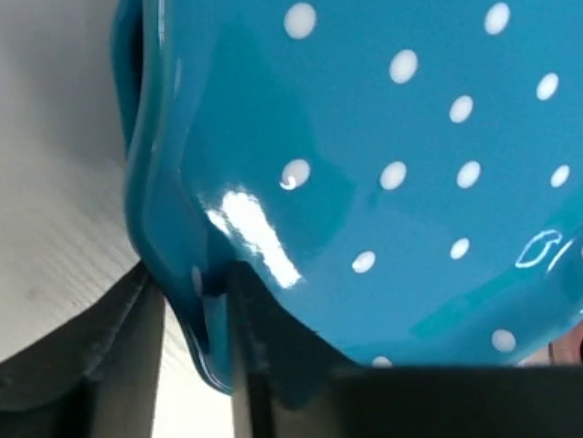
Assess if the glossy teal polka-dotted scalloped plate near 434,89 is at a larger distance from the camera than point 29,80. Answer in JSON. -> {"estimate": true}
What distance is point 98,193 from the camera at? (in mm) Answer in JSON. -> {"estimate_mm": 156}
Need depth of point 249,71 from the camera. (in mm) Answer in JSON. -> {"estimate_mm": 134}
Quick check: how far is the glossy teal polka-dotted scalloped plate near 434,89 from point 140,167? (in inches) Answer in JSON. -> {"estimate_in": 3}
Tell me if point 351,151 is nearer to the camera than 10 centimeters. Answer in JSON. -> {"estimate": false}
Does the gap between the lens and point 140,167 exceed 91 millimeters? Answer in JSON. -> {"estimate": true}
